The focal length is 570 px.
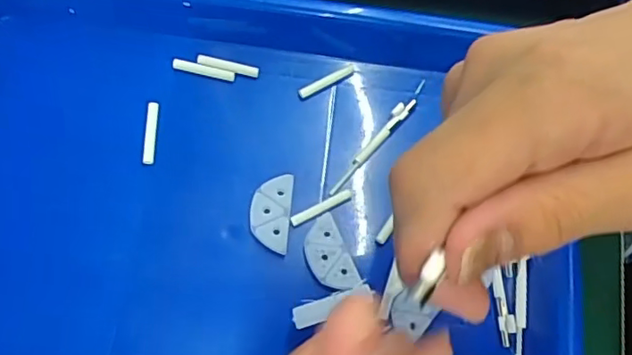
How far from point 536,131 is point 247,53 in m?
0.21

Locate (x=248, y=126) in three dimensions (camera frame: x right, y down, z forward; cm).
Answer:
(-3.6, -2.8, 30.7)

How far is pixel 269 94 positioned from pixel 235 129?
28mm

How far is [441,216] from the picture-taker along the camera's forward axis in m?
0.14

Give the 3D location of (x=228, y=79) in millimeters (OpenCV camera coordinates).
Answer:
(-47, -53, 312)

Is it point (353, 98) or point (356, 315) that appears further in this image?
point (353, 98)

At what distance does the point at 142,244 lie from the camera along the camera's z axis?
0.28 meters

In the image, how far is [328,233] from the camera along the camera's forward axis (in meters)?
0.28

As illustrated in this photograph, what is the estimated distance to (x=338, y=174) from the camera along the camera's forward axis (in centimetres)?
29.7

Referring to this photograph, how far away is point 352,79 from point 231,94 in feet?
0.22

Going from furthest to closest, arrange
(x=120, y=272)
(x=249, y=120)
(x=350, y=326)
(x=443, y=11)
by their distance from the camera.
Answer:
(x=443, y=11)
(x=249, y=120)
(x=120, y=272)
(x=350, y=326)

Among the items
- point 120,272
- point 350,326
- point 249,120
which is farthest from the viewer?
point 249,120

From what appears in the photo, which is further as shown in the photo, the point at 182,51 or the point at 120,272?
the point at 182,51

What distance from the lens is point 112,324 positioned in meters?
0.27

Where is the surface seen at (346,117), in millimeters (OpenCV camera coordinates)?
(17, -32, 309)

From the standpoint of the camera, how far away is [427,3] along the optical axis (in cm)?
33.4

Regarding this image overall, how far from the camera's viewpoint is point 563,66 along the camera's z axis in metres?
0.14

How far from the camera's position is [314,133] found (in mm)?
306

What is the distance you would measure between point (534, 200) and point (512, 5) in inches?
8.75

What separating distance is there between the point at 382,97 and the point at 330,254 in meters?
0.09

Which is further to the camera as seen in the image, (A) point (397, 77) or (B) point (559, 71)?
(A) point (397, 77)

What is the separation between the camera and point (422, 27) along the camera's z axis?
0.996ft

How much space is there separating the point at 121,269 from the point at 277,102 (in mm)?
118
